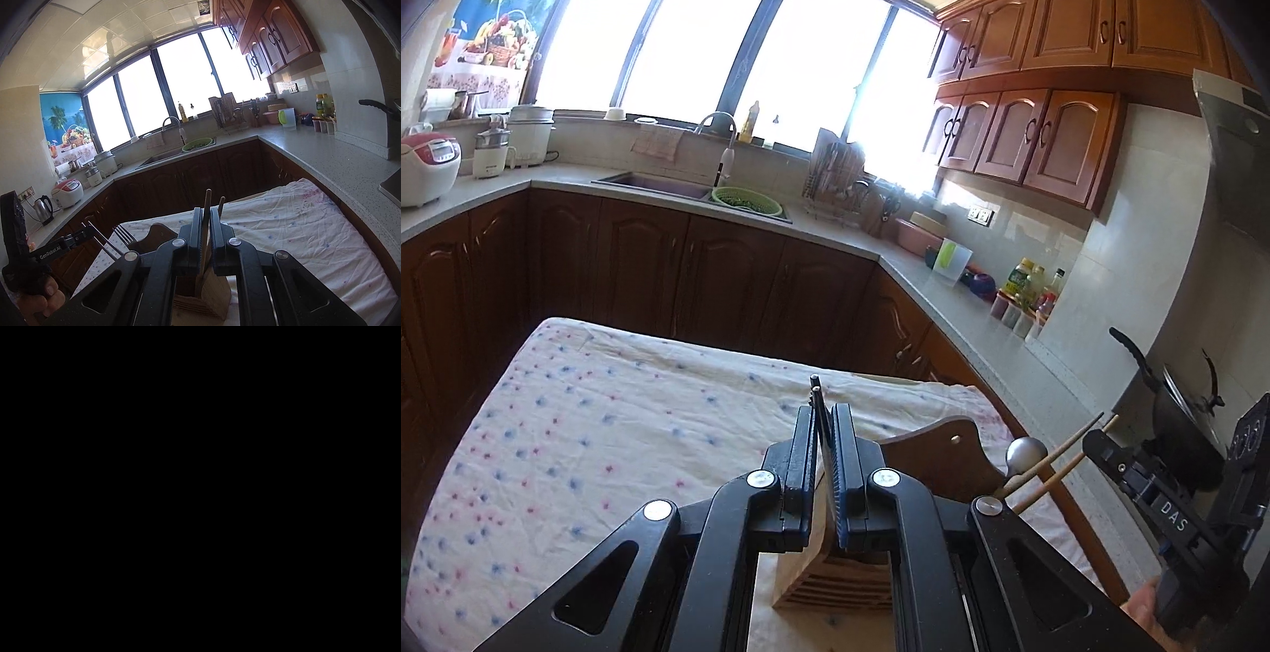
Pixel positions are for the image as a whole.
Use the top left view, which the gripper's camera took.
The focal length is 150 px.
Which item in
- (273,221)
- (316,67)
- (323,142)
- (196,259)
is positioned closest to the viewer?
(196,259)

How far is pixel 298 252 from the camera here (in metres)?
0.247

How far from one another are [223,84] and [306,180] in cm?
166.1

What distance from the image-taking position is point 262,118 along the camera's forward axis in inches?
57.40

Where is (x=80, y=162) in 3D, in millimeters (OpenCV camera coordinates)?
(-1612, -124, 1556)

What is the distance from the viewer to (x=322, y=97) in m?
0.735

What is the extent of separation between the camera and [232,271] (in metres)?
0.065

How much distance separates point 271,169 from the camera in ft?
3.336

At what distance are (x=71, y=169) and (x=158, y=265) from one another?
201.8cm

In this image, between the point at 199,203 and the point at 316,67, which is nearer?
the point at 316,67

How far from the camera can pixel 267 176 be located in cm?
117.2

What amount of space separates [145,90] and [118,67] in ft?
2.079

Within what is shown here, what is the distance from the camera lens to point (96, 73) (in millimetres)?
1544

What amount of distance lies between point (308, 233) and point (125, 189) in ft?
5.062

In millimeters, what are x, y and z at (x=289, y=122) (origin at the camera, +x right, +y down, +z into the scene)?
(630, -363, 961)

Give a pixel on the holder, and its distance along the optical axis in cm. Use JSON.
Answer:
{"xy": [213, 293], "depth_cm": 15.0}

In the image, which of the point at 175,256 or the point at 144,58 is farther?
the point at 144,58

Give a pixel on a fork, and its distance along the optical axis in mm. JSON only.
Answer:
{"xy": [123, 234], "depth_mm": 226}

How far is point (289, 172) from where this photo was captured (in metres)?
0.676

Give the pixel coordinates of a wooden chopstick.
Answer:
[206,200]
